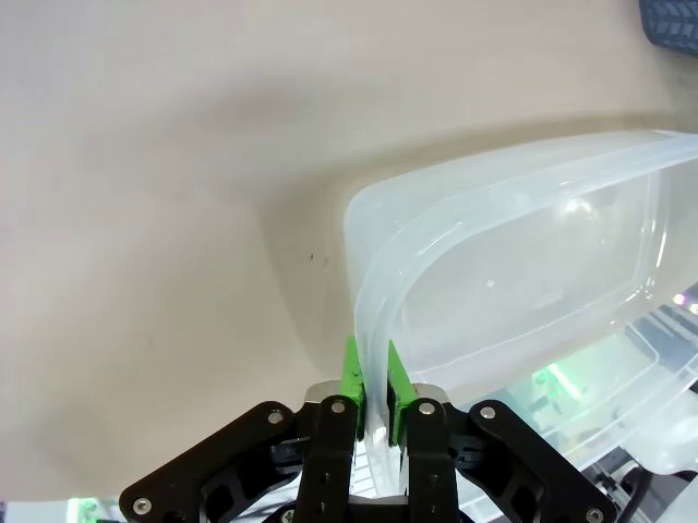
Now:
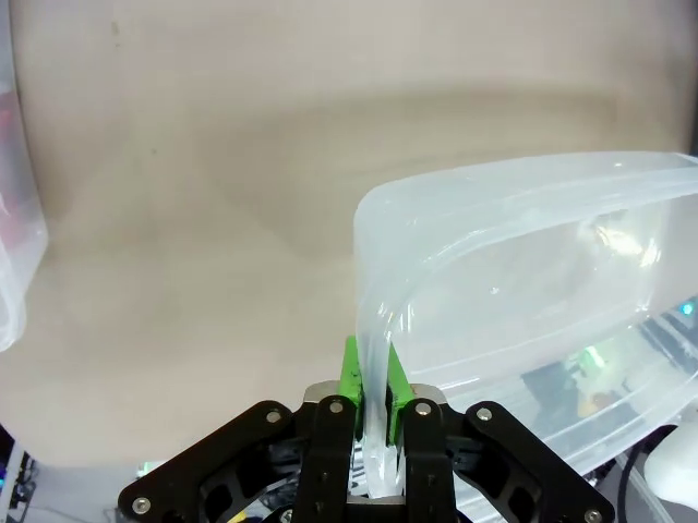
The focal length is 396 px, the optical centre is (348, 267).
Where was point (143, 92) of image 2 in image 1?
out of view
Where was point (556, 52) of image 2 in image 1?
out of view
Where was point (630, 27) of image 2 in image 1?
out of view
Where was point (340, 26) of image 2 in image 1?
out of view
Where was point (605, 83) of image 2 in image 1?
out of view
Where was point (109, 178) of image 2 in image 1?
out of view
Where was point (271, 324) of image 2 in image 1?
out of view
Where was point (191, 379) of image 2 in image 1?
out of view
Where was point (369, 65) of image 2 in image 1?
out of view
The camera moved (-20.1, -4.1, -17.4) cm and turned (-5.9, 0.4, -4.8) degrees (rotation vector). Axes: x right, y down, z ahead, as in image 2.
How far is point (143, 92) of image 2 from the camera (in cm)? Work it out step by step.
Same point in image 1: out of view, so can't triangulate
Estimated depth ≈ 21.7 cm
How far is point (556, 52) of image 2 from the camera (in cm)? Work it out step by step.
Same point in image 1: out of view, so can't triangulate
Estimated depth ≈ 26.4 cm
